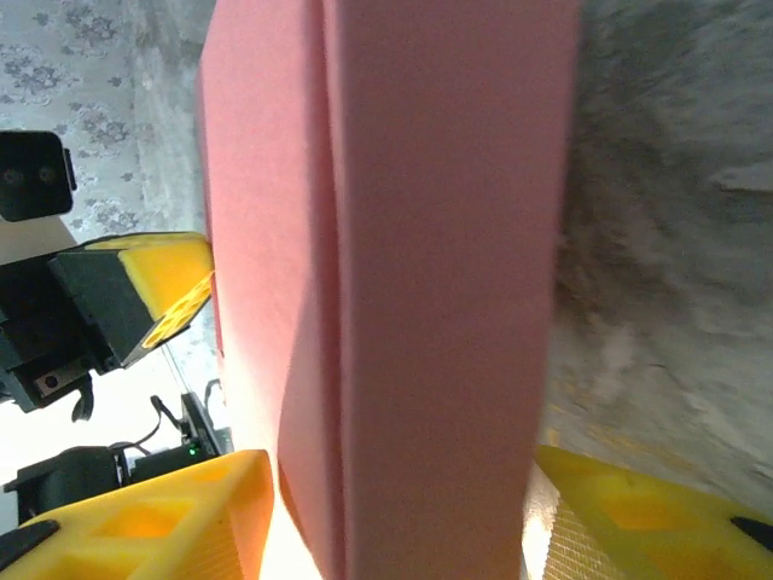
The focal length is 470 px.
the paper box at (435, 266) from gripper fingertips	5.0 centimeters
